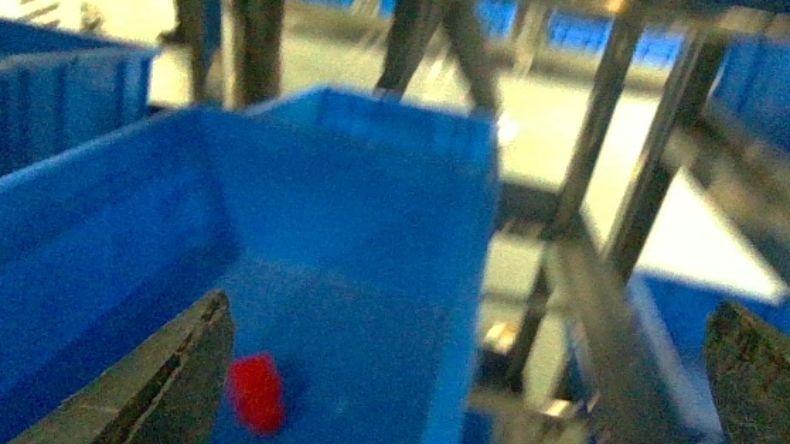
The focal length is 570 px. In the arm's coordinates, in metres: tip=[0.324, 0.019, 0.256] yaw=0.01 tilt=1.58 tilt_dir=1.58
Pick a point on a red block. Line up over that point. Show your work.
Red block: at (254, 390)
Going straight down, the gripper lands: below the image
Offset right in the image ≈ -0.104 m
Offset up in the image ≈ 0.216 m
Image right, in the arm's axes = (cos(yaw), sin(yaw)) = (cos(0.01), sin(0.01)) = (1.000, 0.010)
Image up, in the arm's axes = (-sin(yaw), cos(yaw)) = (-0.010, 1.000)
Move = offset right × image right + offset up × image up = -0.104 × (1.000, 0.010) + 0.216 × (-0.010, 1.000) = (-0.106, 0.215) m
Goal = tip + move = (0.324, 0.019) + (-0.106, 0.215) = (0.218, 0.234) m
Length of the move = √((-0.106)² + 0.215²) = 0.240 m
Lined up already (within 0.02 m)? 0.240 ≥ 0.02, so no
